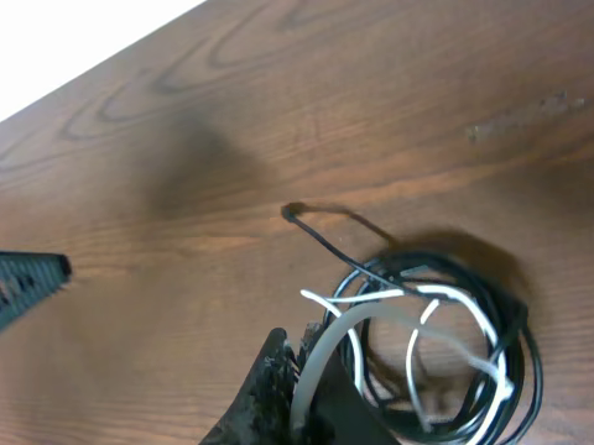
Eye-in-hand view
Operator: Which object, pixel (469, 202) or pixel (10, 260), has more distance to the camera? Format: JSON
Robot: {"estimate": "pixel (469, 202)"}
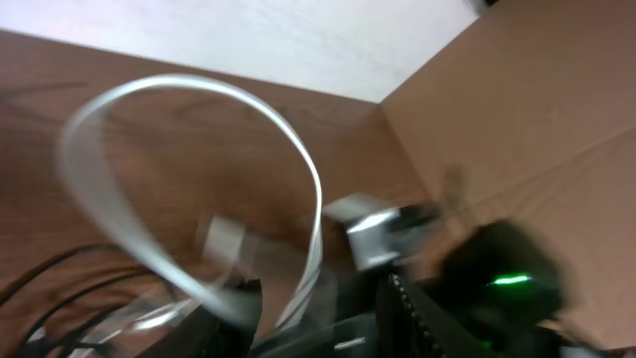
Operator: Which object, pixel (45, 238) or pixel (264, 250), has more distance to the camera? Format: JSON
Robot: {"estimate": "pixel (264, 250)"}
